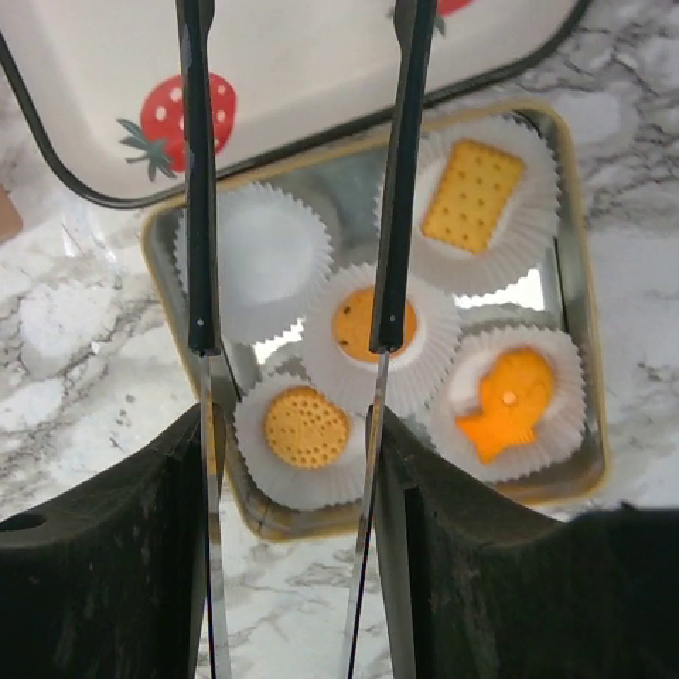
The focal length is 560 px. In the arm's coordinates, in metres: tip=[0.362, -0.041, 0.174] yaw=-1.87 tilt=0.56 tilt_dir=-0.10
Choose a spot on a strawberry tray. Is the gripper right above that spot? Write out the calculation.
Strawberry tray: pixel (328, 85)
Where the gripper would land: (344, 293)
Gap right in the picture ≈ -0.007 m
Gap up in the picture ≈ 0.099 m
Picture right, in the arm's axes = (cos(yaw), sin(yaw)) = (cos(-1.87), sin(-1.87)) = (-0.295, -0.956)
Picture up, in the arm's axes = (-sin(yaw), cos(yaw)) = (0.956, -0.295)
Move = gap right × picture right + gap up × picture up = -0.007 × (-0.295, -0.956) + 0.099 × (0.956, -0.295) = (0.097, -0.023) m
Goal = tip + move = (0.362, -0.041) + (0.097, -0.023) = (0.459, -0.064) m
Length of the move = √(0.097² + (-0.023)²) = 0.100 m
Lined up (within 0.02 m)? 0.100 ≥ 0.02, so no
